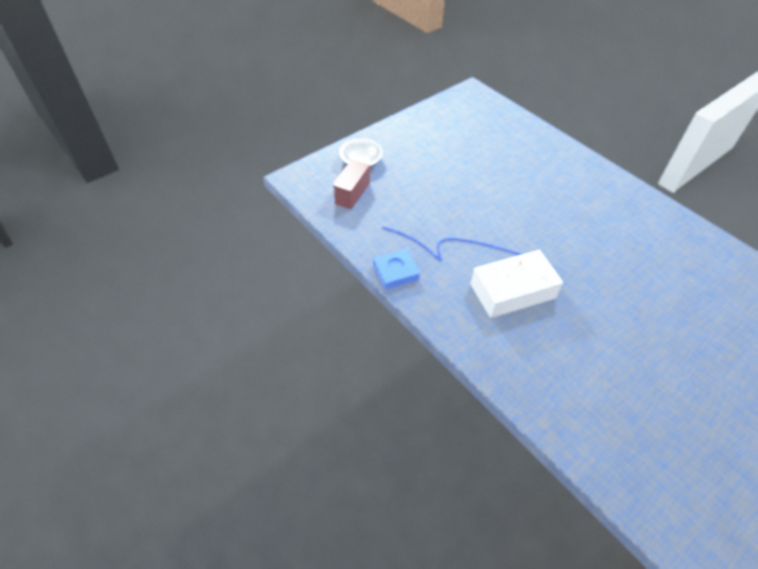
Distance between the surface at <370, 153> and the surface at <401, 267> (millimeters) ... 337mm
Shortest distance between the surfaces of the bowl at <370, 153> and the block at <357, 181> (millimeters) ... 10mm
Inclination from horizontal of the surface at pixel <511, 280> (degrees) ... 0°
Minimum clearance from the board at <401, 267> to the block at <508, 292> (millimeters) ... 93mm
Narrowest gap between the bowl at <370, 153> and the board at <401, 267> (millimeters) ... 240mm
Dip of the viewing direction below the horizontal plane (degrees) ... 52°
